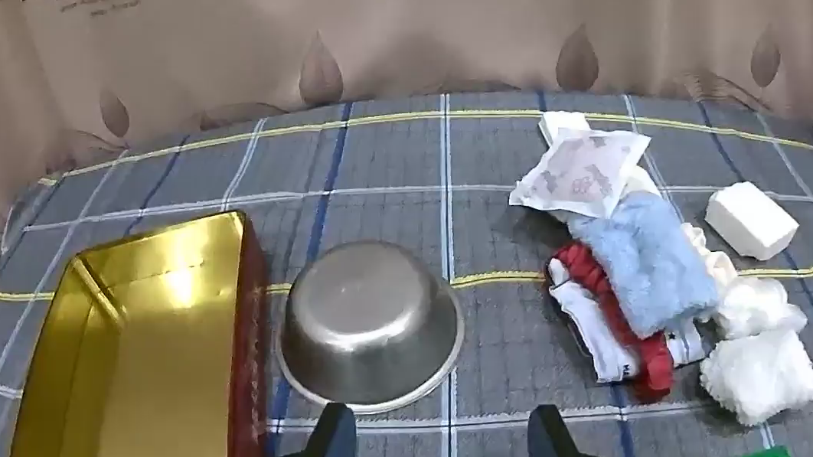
**Drawing a vertical line through the white foam block at (751, 220), how many of the printed white pouch and the white foam block at (751, 220) lie strictly to its left in the picture: one or none?**
one

**Is the light blue towel at (648, 266) closer to the left or right edge of the photo?**
right

**Suppose the picture is mirrored left-to-right. Is the white foam block at (751, 220) then to the right or left of the printed white pouch?**
left

